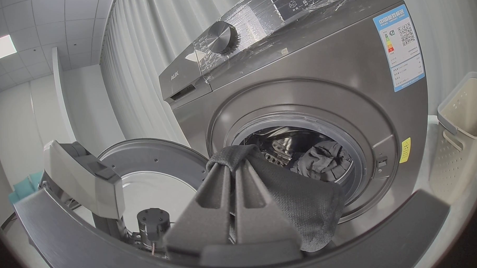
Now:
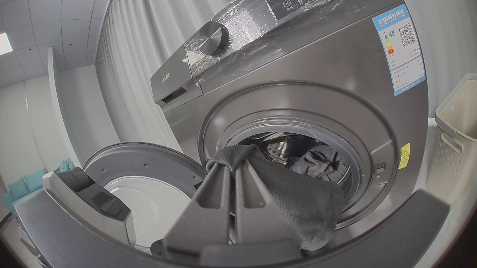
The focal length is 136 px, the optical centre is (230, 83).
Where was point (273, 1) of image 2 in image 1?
[279, 2]
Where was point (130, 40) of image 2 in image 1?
[135, 39]
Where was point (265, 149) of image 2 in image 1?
[270, 145]
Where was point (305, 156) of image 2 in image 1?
[309, 151]
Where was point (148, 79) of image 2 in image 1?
[154, 78]
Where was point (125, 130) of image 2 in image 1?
[131, 128]
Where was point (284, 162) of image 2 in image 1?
[289, 158]
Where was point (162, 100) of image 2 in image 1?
[171, 98]
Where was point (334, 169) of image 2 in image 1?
[338, 164]
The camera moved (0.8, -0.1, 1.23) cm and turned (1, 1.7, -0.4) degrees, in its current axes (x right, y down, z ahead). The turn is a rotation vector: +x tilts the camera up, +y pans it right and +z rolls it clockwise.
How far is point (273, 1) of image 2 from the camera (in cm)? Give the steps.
Same point in image 1: (279, 2)
Lens distortion: too large to triangulate
Depth by eye ~ 17.3 cm
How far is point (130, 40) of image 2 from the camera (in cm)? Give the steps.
Same point in image 1: (135, 39)
Lens distortion: too large to triangulate
Depth by eye ~ 140.4 cm
